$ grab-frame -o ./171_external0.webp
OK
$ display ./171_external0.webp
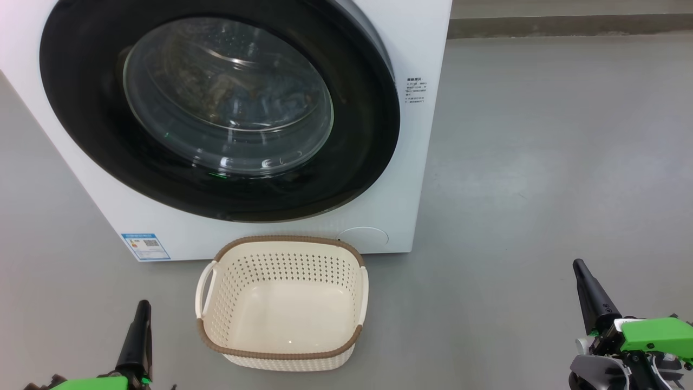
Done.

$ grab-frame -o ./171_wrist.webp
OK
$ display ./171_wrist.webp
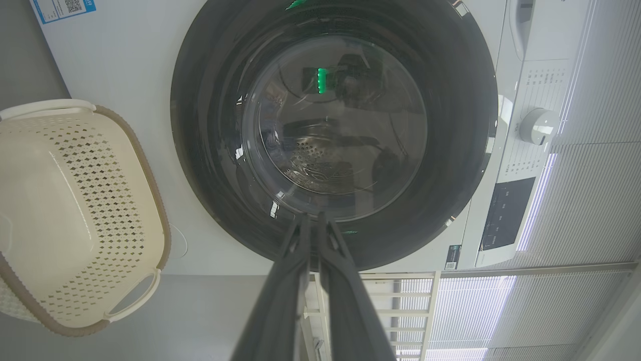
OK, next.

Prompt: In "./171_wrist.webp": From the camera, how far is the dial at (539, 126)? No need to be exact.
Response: 40 cm or so.

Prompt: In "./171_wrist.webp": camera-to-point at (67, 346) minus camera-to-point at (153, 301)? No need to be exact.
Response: Something like -21 cm.

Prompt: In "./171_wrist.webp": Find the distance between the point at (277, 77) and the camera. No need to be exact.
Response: The point at (277, 77) sits about 37 cm away.

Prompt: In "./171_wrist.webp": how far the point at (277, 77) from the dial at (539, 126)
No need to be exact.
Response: About 44 cm, straight-line.

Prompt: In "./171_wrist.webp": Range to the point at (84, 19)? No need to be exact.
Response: Maybe 34 cm.

